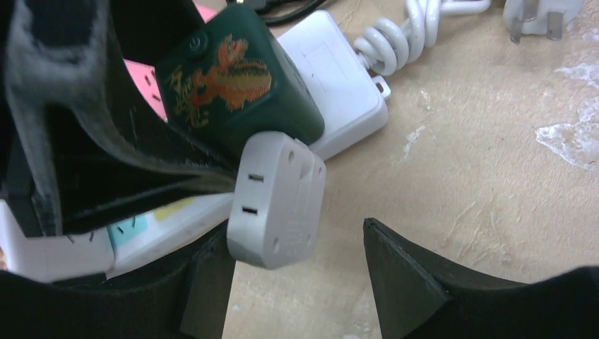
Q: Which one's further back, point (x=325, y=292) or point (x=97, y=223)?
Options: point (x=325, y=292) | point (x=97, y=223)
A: point (x=325, y=292)
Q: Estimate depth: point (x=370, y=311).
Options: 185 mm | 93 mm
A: 185 mm
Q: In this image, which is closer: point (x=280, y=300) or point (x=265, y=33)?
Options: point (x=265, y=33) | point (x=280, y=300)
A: point (x=265, y=33)
